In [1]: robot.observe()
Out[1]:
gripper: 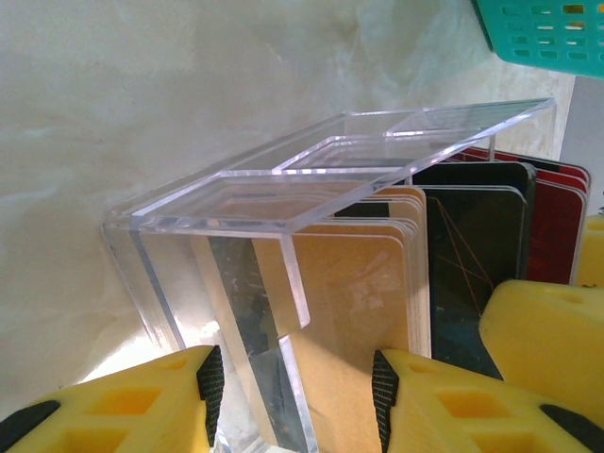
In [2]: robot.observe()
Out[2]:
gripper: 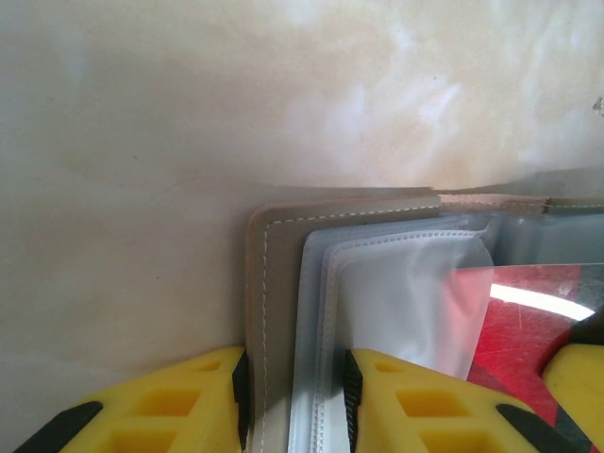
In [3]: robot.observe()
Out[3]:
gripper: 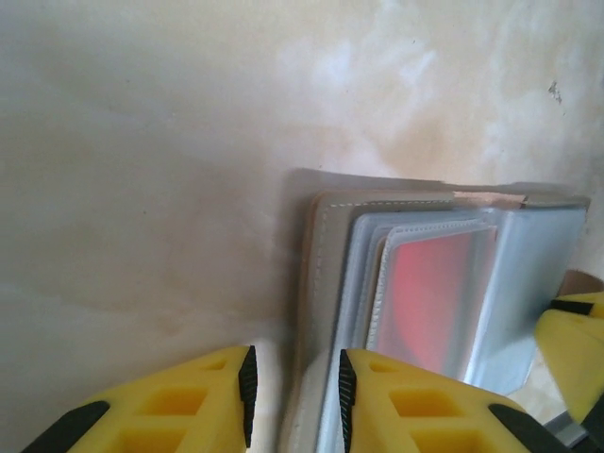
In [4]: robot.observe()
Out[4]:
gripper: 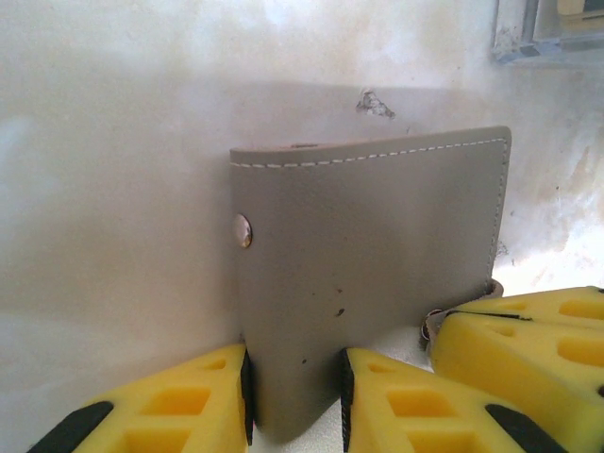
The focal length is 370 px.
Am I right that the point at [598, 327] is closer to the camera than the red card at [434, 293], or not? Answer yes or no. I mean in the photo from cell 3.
no

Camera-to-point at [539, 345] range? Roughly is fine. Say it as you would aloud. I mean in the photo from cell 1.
seven centimetres

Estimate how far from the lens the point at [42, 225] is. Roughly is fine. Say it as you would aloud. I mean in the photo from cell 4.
seven centimetres

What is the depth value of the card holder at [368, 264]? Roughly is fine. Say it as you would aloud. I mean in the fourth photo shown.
eight centimetres

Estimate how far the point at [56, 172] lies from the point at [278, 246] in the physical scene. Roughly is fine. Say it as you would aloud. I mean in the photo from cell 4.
four centimetres

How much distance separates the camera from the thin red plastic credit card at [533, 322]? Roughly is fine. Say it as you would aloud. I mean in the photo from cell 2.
eleven centimetres

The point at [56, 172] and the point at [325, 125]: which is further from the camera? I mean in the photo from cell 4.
the point at [325, 125]

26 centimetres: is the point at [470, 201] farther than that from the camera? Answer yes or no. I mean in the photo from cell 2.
no

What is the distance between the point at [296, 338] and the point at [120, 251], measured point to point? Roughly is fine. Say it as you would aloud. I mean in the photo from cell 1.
five centimetres

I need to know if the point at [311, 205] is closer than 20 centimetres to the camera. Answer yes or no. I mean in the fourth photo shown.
yes

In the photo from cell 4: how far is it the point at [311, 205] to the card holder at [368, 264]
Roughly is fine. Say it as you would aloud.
two centimetres

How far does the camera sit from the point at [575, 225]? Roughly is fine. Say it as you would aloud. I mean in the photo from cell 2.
eleven centimetres

